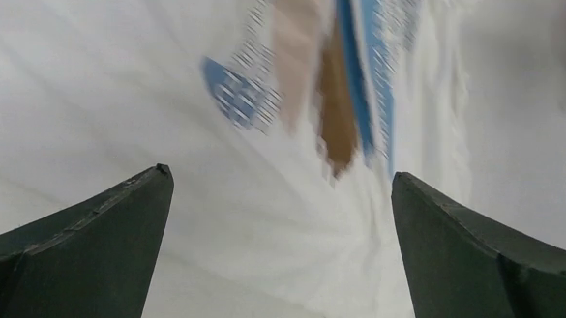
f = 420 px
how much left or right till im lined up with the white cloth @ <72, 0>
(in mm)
126 to the left
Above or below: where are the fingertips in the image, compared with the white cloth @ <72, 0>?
below
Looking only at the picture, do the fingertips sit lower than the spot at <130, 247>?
no
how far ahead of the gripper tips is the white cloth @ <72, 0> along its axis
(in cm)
13.1
